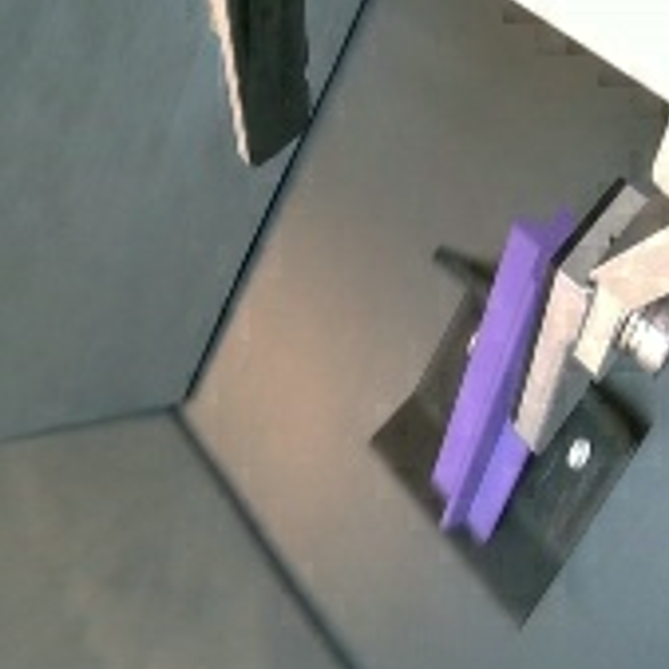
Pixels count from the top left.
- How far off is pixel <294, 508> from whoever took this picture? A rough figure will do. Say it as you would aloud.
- forty-five centimetres
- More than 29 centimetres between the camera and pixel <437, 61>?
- yes
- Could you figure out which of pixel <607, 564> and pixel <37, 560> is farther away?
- pixel <37, 560>
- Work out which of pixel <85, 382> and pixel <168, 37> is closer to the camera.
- pixel <168, 37>
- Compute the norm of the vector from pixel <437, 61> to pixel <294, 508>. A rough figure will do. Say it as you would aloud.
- twenty-five centimetres
